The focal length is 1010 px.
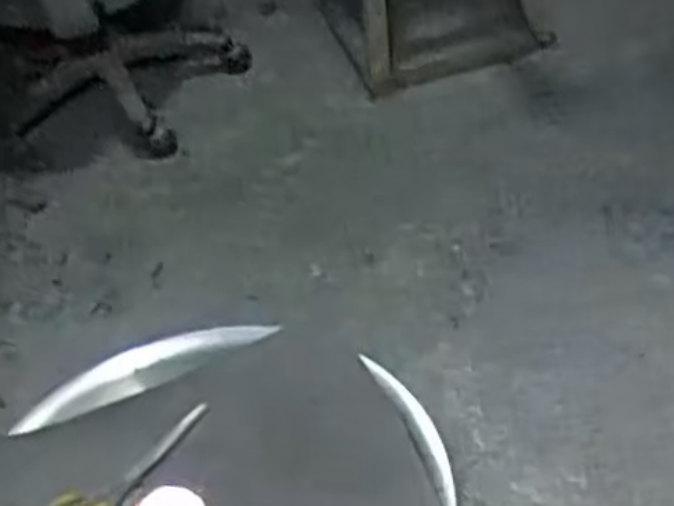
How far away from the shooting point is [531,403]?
1.37 metres

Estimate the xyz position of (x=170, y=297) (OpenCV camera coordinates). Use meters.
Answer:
(-0.255, 0.070, 1.574)

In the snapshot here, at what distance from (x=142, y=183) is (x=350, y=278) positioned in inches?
16.83

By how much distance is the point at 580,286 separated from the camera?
4.873ft

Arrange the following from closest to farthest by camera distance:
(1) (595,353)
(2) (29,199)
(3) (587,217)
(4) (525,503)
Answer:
(4) (525,503), (1) (595,353), (3) (587,217), (2) (29,199)

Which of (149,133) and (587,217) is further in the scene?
(149,133)

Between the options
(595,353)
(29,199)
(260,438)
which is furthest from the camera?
(29,199)

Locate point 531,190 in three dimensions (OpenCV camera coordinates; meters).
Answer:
(0.313, -0.101, 1.610)

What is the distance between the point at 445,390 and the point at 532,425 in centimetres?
13.1

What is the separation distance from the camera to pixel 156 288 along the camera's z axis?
1582 millimetres

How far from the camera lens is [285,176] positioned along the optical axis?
67.19 inches

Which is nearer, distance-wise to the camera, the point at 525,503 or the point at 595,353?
the point at 525,503

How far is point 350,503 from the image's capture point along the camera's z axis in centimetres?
88.7

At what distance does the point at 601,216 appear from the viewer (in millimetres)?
1552

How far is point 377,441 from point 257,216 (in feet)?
2.71

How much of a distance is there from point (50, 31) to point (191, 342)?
868 millimetres

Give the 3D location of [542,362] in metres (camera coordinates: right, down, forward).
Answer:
(0.291, 0.156, 1.407)

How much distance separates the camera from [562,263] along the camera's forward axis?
1.51 meters

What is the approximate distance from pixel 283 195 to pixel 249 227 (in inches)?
3.13

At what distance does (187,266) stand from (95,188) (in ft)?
0.65

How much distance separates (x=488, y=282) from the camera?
1504mm

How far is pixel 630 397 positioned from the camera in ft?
4.42

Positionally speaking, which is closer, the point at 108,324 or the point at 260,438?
the point at 260,438
